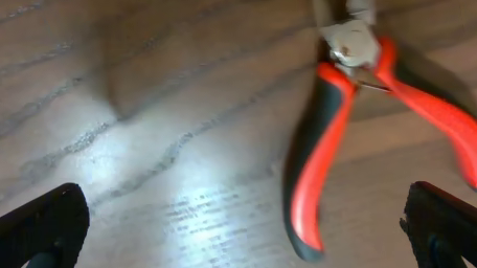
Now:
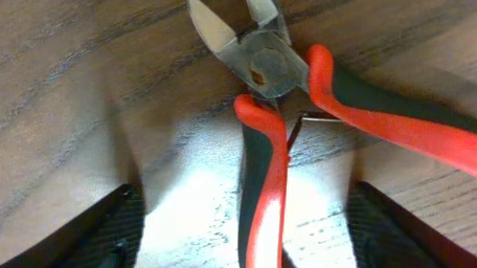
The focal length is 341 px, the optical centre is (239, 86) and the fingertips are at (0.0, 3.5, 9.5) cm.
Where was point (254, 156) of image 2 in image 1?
[325, 99]
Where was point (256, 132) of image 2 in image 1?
[333, 86]
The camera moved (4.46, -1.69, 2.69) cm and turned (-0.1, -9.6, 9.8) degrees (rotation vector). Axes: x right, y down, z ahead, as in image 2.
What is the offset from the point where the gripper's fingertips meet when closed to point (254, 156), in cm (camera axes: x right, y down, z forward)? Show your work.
Match in image 1: (325, 99)
Lens distortion: small
With the camera's turn undone = (325, 99) rotated by (0.1, 9.6, -9.8) degrees = (390, 78)
Parallax in x = 390 − 254 = 136 px
Pixels from centre = 390 − 239 = 151 px
Depth = (focal length × move right − pixels from centre × move ahead) ÷ parallax = (341 × 4.46 − 151 × 2.69) ÷ 136 = (1520.86 − 406.19) ÷ 136 = 1114.67 ÷ 136 = 8.2 cm
Right of the camera = (x − centre x) × depth ÷ focal length = (254 − 239) × 8.2 ÷ 341 = 0.4 cm
Down from the camera = (y − centre y) × depth ÷ focal length = (156 − 86) × 8.2 ÷ 341 = 1.7 cm
Offset = (right, down, depth) − fingertips = (0.4, 1.7, 8.2) − (0.0, 3.5, 9.5) = (0.4, -1.8, -1.3) cm
Between the fingers? no
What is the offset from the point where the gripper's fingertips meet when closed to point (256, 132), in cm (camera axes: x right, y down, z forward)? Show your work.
Match in image 1: (333, 86)
Lens distortion: small
With the camera's turn undone = (333, 86) rotated by (0.1, 9.6, -9.8) degrees = (396, 63)
Parallax in x = 396 − 256 = 140 px
Pixels from centre = 396 − 239 = 157 px
Depth = (focal length × move right − pixels from centre × move ahead) ÷ parallax = (341 × 4.46 − 157 × 2.69) ÷ 140 = (1520.86 − 422.33) ÷ 140 = 1098.53 ÷ 140 = 7.8 cm
Right of the camera = (x − centre x) × depth ÷ focal length = (256 − 239) × 7.8 ÷ 341 = 0.4 cm
Down from the camera = (y − centre y) × depth ÷ focal length = (132 − 86) × 7.8 ÷ 341 = 1.1 cm
Offset = (right, down, depth) − fingertips = (0.4, 1.1, 7.8) − (0.0, 3.5, 9.5) = (0.4, -2.4, -1.7) cm
Between the fingers? no
